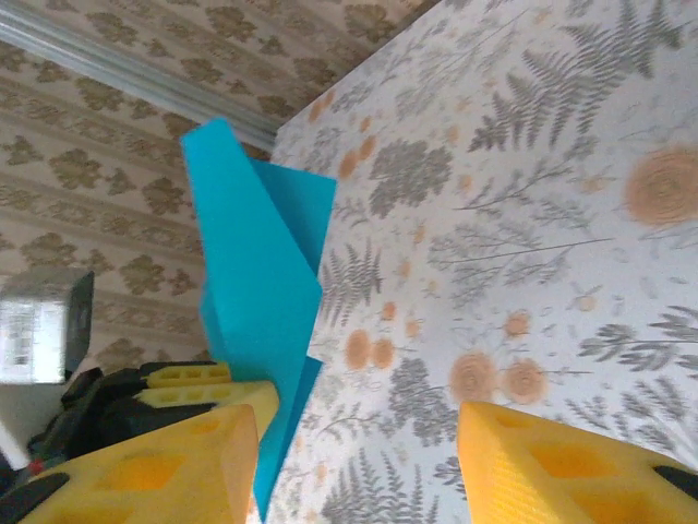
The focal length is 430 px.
- Say the depth of the spot at x=145, y=80. [mm] A rough figure will do.
- 720 mm
- Find the distance between the spot at x=77, y=155 and the camera. [mm] A rough figure will do.
- 675 mm
- Estimate how far from the lens the spot at x=418, y=498 is. [mm] A rough figure will do.
- 323 mm
- which is deeper the spot at x=49, y=493 or the spot at x=387, y=380
- The spot at x=387, y=380
- Looking at this photo, what's the depth of the spot at x=152, y=58? [mm] A rough figure will do.
- 685 mm
- From this vantage point, how far off is the spot at x=64, y=486? [mm] A rough figure will do.
- 61 mm
- So how far is the spot at x=64, y=486 from the spot at x=418, y=498? [mm] A rough figure will do.
- 315 mm
